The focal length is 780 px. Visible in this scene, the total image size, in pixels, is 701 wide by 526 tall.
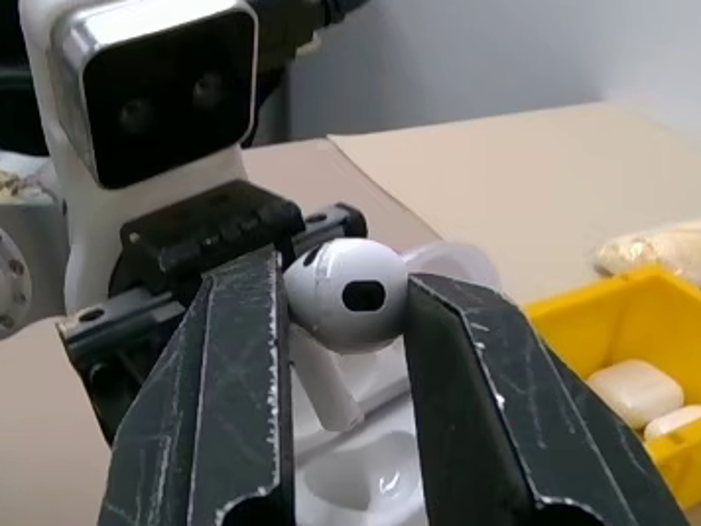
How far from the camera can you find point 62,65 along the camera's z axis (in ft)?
0.511

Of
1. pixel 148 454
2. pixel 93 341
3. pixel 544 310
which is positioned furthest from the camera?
pixel 544 310

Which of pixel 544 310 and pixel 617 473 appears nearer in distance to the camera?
pixel 617 473

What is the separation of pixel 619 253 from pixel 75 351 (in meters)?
0.513

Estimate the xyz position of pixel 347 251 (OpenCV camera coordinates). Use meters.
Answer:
(-0.001, -0.002, 0.102)

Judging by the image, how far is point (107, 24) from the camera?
0.150 meters

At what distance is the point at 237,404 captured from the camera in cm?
6.6

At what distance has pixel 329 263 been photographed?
0.334 feet

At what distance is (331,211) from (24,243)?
11.8 cm

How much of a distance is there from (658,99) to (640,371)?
50.9 centimetres

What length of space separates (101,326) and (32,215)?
103 millimetres

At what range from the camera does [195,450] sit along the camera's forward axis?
62mm

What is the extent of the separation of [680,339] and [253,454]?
46.8 centimetres

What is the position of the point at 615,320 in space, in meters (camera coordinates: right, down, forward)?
(0.156, 0.033, 0.475)

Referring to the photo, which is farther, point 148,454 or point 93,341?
point 93,341

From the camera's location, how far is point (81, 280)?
19.2 cm

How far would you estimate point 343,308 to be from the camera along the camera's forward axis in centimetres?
9.8

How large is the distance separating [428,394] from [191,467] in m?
0.034

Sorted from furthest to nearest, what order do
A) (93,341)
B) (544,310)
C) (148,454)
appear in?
(544,310) > (93,341) > (148,454)

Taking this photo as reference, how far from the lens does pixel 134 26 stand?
0.150 meters

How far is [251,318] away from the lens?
78 mm

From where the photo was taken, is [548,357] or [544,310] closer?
[548,357]

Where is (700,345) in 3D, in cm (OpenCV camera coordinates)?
(20.4, 4.8, 47.3)
